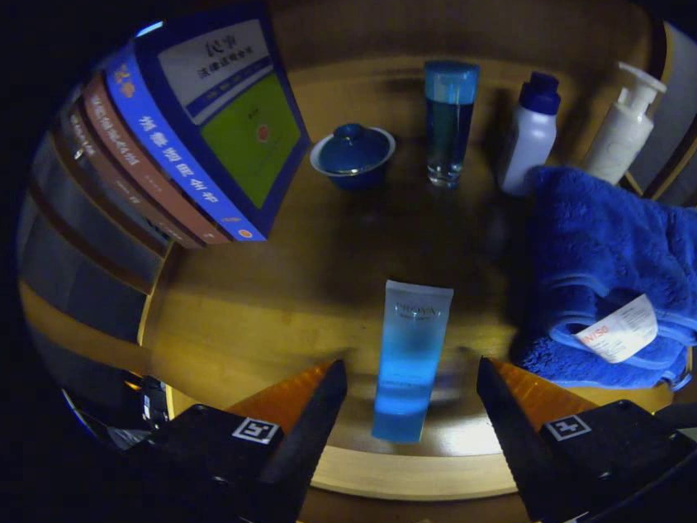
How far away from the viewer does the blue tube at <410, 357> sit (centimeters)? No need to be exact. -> approx. 15 centimeters
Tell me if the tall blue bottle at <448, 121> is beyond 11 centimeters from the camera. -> yep
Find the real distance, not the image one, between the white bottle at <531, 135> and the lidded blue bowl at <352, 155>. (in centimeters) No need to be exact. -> approx. 14 centimeters
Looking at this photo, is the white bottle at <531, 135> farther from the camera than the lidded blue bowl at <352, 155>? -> nope
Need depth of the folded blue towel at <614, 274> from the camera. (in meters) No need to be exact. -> approx. 0.09 meters
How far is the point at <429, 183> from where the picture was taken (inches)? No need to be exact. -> approx. 9 inches
